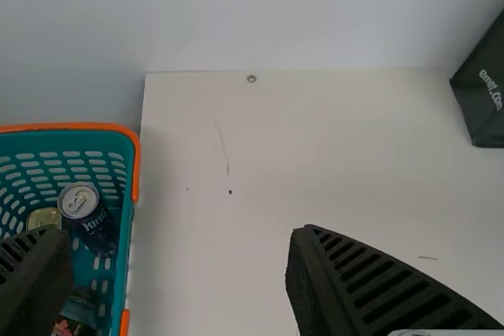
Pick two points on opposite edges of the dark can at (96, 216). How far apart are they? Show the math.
Real size ≈ 5.0 cm
Edge pixels: (75, 230), (108, 209)
Size in the image = sqrt((108 - 75)^2 + (230 - 209)^2) = 39 px
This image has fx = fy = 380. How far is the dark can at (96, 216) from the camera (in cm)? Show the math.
Distance = focal length * real size / size in the image = 380 * 5.0 / 39 = 48.7 cm
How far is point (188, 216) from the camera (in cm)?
49.1
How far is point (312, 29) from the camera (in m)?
0.540
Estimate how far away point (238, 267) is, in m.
0.457
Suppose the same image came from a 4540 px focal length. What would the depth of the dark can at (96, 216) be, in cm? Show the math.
Distance = focal length * real size / size in the image = 4540 * 5.0 / 39 = 582.1 cm
